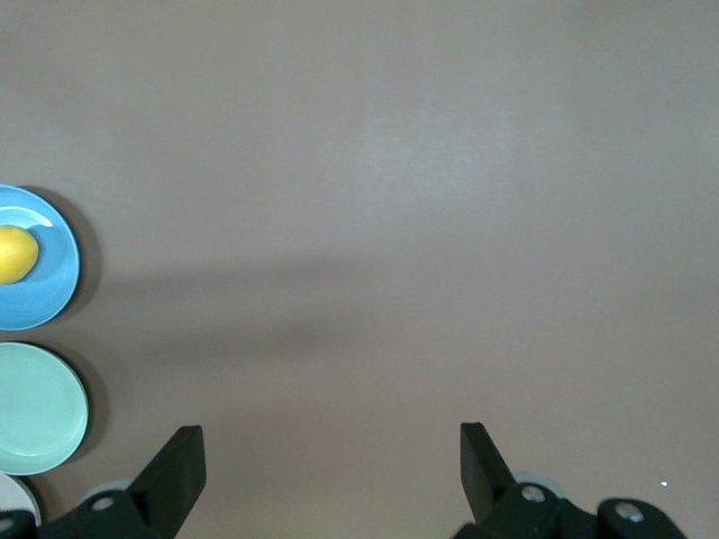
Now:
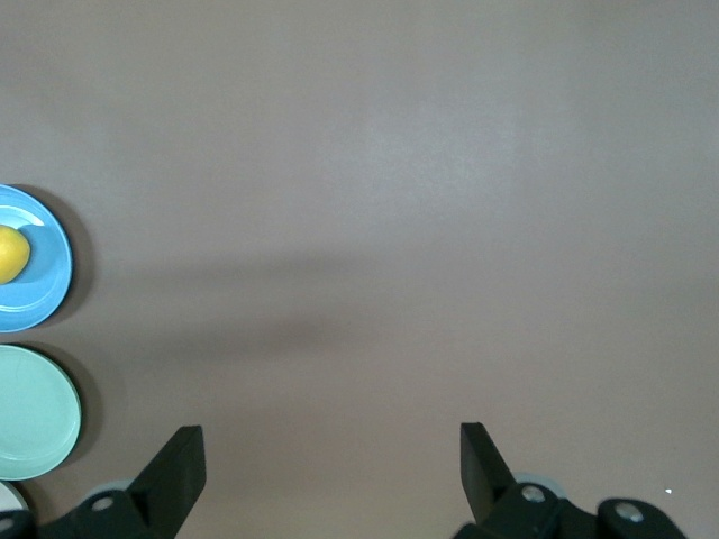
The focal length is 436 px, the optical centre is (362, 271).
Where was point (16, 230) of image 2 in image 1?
[25, 230]
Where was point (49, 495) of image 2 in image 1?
[56, 490]
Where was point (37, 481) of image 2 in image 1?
[45, 476]
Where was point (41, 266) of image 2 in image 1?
[49, 266]
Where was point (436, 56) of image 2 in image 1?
[433, 59]
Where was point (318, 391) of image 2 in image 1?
[320, 387]
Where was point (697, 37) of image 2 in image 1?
[686, 40]
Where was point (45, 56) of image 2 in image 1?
[54, 62]
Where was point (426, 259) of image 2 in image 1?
[425, 257]
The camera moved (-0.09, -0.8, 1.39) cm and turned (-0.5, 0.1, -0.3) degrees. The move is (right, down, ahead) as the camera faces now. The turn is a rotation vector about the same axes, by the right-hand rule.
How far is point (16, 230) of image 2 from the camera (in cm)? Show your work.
Same point in image 1: (25, 230)
Lens distortion: small
With the camera's turn undone = (25, 230) rotated by (0.5, -0.1, 0.3) degrees = (24, 224)
Shift in x = 24 − 16 = 8 px, too small to triangulate
Depth ≈ 56.0 cm
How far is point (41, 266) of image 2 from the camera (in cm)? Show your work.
Same point in image 1: (49, 266)
Lens distortion: small
With the camera's turn undone = (49, 266) rotated by (0.5, -0.1, 0.3) degrees = (48, 261)
Shift in x = 48 − 41 = 7 px, too small to triangulate
Depth ≈ 58.0 cm
